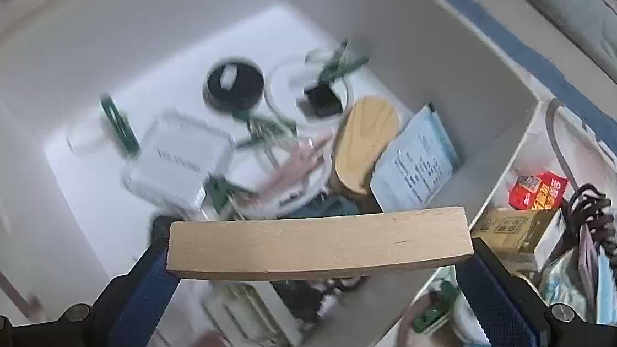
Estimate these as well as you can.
To place the wooden block @ column 331, row 247 at the red packet, the robot would have to move it horizontally to the right in the image.
Judged by distance to the camera, the wooden block @ column 331, row 247 versus the red packet is closer.
